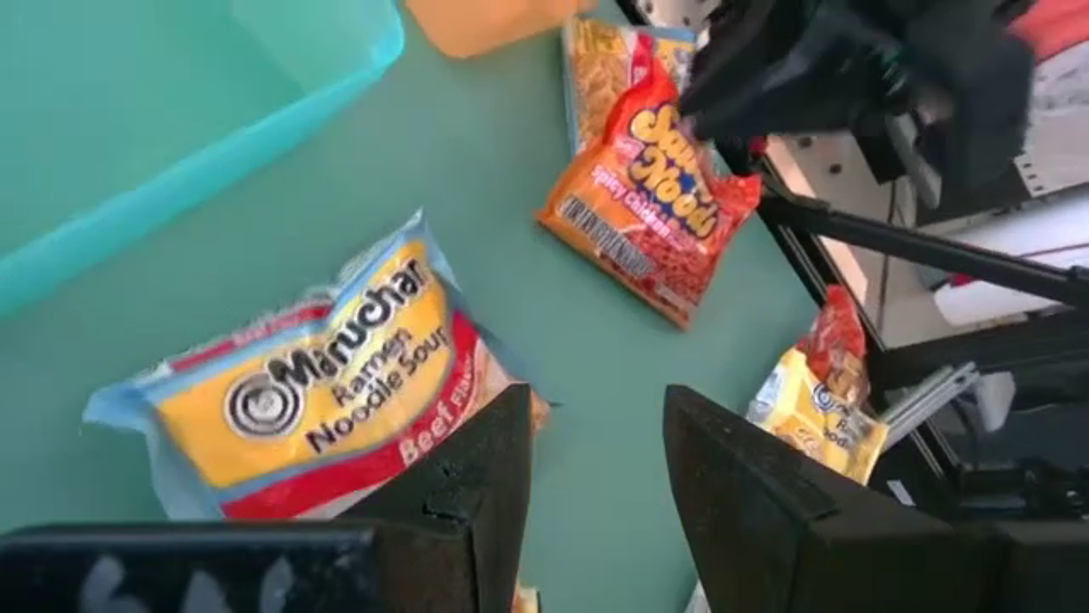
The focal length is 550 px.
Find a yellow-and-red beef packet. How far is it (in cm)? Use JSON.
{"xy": [307, 383], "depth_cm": 18.4}
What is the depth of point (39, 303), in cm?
17.6
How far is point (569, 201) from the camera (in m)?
0.328
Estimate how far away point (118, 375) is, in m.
0.184
